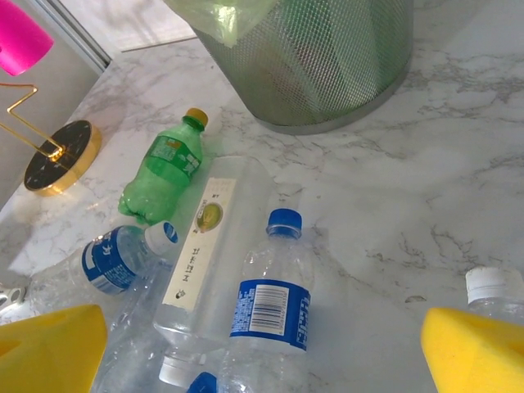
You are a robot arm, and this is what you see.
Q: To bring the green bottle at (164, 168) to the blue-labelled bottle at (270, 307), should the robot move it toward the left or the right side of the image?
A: right
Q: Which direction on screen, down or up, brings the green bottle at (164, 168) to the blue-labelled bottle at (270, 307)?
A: down
